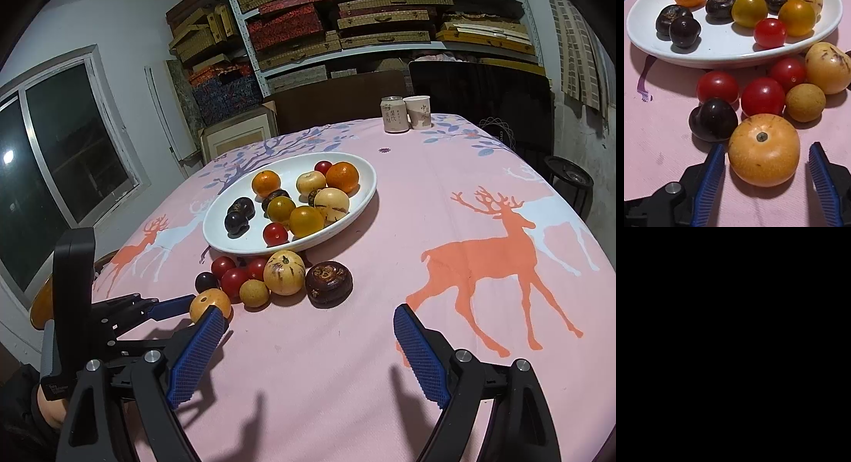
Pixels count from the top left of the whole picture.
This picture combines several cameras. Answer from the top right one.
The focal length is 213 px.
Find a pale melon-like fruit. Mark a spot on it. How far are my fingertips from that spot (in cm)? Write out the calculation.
Where the fingertips would meet: pixel (765, 150), depth ~ 13.1 cm
Pale melon-like fruit: pixel (830, 67), depth ~ 14.6 cm
Ahead = object depth - fingertip depth = 14.6 - 13.1 = 1.5 cm
Right of the fingertips ~ 4.6 cm
Down from the fingertips ~ -5.5 cm
Distance = sqrt(ahead**2 + right**2 + down**2) = sqrt(1.5**2 + 4.6**2 + (-5.5)**2) = 7.3 cm
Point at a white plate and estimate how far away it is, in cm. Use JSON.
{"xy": [721, 47], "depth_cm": 19.9}
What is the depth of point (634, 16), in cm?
20.2
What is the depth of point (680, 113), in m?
0.16
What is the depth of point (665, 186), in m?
0.07
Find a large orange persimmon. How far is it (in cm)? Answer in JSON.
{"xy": [764, 149], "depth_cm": 10.9}
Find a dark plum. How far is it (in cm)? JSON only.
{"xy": [716, 119], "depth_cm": 12.6}
